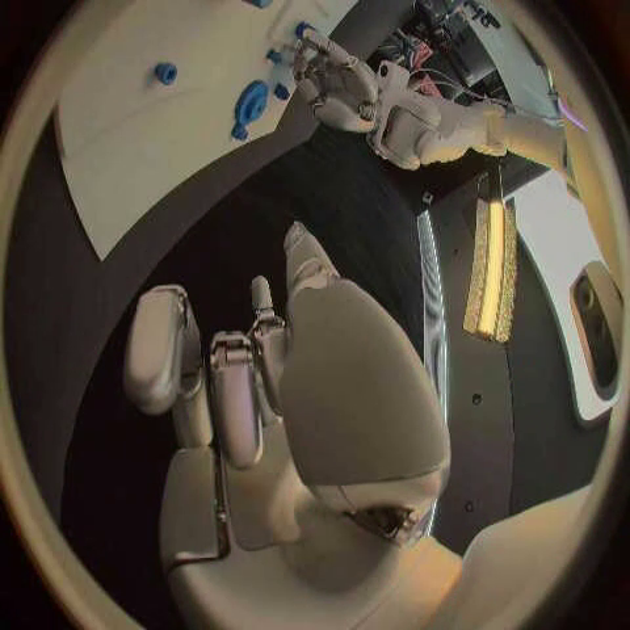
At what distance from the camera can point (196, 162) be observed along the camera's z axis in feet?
0.591

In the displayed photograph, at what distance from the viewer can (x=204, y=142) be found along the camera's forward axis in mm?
167

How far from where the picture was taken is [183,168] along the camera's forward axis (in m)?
0.165

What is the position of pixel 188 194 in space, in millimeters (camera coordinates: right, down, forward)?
(-198, -156, 227)

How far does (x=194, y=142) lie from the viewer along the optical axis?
15.2 centimetres

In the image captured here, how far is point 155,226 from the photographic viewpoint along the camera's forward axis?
18.8cm

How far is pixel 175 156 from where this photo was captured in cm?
13.9

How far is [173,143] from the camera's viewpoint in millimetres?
124

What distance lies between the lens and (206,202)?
0.974ft

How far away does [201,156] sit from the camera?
18.3 centimetres
